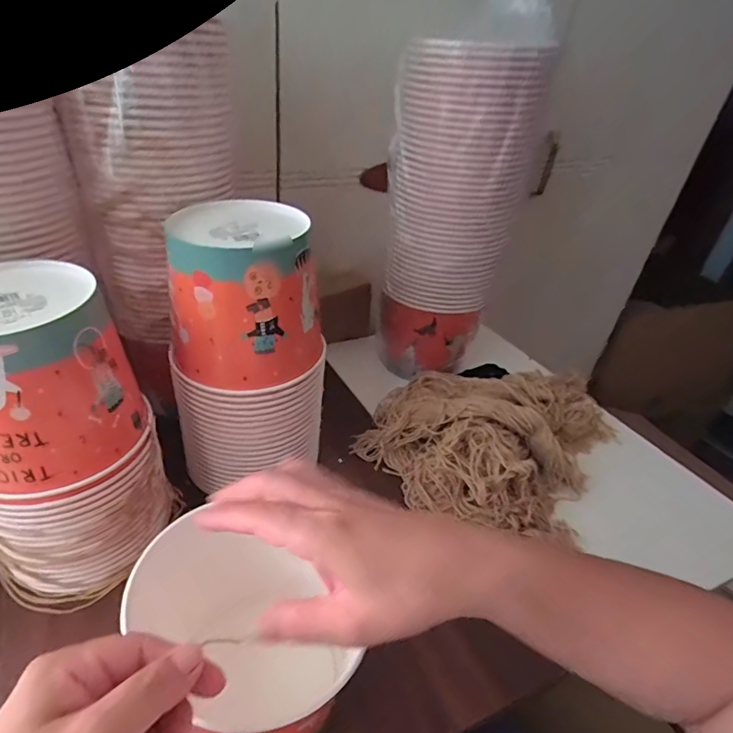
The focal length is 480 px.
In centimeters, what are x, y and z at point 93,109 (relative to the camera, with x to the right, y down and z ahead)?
(-24.2, -22.5, 42.0)

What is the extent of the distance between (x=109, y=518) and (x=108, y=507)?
12 millimetres

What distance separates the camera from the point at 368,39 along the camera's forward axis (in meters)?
0.632

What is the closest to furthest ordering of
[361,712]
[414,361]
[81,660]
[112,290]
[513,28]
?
[81,660], [361,712], [112,290], [513,28], [414,361]

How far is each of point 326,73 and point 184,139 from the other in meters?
0.305

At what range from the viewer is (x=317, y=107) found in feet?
2.270

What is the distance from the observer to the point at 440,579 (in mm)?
225

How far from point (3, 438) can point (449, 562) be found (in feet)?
1.056

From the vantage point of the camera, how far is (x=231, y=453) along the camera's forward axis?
0.507m

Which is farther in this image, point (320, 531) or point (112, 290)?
point (112, 290)

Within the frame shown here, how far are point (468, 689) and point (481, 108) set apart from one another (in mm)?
565

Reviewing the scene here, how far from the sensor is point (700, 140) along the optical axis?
0.900 metres

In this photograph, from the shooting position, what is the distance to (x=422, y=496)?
0.549 metres

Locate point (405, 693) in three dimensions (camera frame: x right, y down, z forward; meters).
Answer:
(0.033, 0.280, 0.391)

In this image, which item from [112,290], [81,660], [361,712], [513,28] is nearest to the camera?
[81,660]

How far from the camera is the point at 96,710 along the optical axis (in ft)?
0.531

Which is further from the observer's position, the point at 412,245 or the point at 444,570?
the point at 412,245

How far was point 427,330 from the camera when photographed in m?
0.717

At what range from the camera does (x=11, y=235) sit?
0.436m

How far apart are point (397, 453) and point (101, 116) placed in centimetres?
47.0

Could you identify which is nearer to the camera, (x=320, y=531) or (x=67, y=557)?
(x=320, y=531)

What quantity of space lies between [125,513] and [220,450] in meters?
0.124

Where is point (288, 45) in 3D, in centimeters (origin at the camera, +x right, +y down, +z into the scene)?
(-10.7, -42.3, 66.5)
